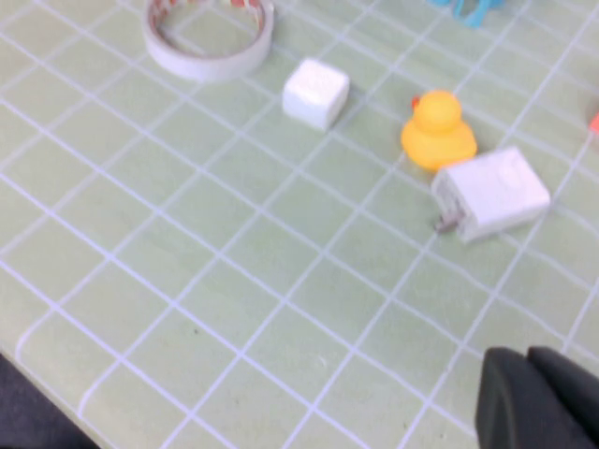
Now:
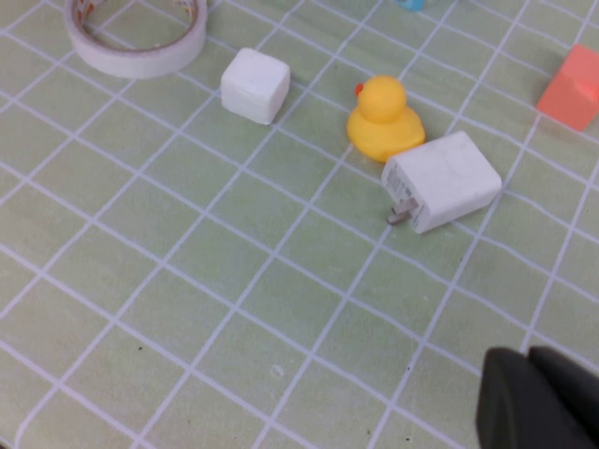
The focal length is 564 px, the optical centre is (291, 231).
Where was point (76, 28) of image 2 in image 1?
[151, 31]
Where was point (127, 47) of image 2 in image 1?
[197, 52]
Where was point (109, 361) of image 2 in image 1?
[168, 340]
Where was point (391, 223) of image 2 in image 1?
[438, 230]
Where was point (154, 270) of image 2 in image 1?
[212, 261]
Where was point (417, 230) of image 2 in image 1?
[464, 239]
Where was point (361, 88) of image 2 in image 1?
[418, 102]
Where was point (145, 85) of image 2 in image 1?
[212, 88]
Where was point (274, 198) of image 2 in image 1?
[326, 200]
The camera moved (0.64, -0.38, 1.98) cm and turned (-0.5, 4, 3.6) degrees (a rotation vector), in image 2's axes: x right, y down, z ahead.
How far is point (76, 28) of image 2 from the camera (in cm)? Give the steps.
Same point in image 1: (151, 31)
Lens distortion: small
Without the rotation = (151, 31) rotated by (0.5, -4, -3.6) degrees = (95, 32)
Shift in x = 95 - 76 = 19 px
Pixels from centre = 95 - 291 = -196 px
Depth = (focal length * move right - pixels from centre * move ahead) / shift = (564 * 0.64 - (-196) * 1.98) / 19 = (360.96 - (-388.08)) / 19 = 749.04 / 19 = 39.4 cm
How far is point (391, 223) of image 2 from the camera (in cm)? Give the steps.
Same point in image 1: (438, 230)
Lens distortion: small
Without the rotation = (438, 230) rotated by (0.5, -4, -3.6) degrees = (396, 217)
Shift in y = 217 - 223 = -6 px, too small to triangulate
Estimated depth ~ 35.4 cm
